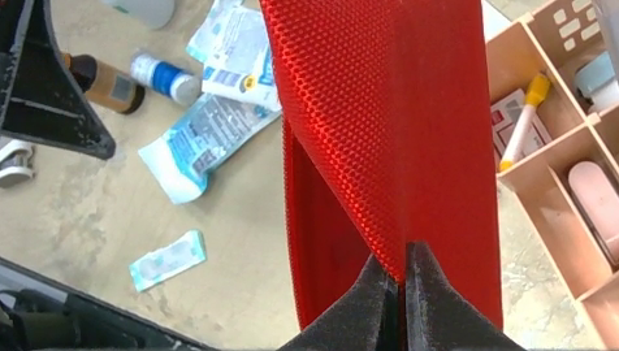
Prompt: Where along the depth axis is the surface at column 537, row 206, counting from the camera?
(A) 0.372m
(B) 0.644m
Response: (A)

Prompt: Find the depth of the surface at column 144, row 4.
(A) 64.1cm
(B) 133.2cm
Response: (A)

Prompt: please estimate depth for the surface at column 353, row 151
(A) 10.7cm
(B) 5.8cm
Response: (A)

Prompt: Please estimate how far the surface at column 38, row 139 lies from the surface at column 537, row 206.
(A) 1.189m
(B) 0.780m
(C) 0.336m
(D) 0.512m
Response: (C)

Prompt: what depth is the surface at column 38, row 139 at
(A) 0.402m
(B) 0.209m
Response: (A)

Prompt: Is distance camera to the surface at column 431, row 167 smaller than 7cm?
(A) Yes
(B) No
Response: (B)

